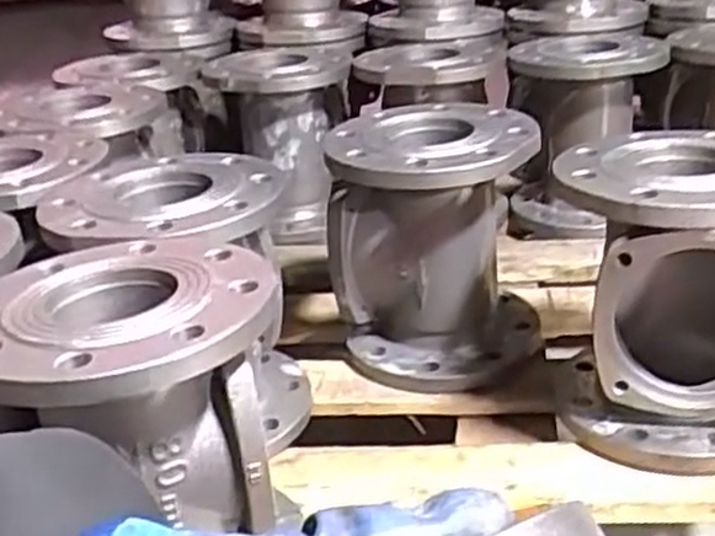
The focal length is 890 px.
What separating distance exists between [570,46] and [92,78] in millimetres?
602

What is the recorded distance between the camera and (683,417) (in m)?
0.69

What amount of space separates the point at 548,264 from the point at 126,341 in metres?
0.66

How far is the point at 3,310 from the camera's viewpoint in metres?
0.55

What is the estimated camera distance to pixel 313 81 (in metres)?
1.08

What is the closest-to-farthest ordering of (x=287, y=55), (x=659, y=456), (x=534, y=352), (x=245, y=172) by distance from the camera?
(x=659, y=456)
(x=245, y=172)
(x=534, y=352)
(x=287, y=55)

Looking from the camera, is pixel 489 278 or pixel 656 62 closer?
pixel 489 278

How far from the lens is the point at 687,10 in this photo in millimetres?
1147

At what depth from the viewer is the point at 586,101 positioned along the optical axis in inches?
40.70

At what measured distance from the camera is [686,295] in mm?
777

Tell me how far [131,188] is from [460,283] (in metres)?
0.30

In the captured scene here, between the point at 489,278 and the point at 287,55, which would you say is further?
the point at 287,55

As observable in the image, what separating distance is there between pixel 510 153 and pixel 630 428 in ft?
0.80

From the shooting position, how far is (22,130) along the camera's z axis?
0.93 metres

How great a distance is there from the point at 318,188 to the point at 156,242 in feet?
1.88

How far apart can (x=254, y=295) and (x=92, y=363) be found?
0.350 ft

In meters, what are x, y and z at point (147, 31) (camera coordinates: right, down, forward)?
(-0.299, -0.337, 1.276)

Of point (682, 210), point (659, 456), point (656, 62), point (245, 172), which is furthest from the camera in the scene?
point (656, 62)

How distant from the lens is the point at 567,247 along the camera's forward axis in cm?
106.6

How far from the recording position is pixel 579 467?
0.76 meters

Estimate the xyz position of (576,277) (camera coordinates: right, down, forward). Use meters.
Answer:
(0.253, 0.011, 1.022)

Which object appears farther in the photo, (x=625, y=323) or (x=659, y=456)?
(x=625, y=323)

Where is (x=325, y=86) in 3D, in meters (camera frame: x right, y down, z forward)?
(-0.039, -0.221, 1.088)
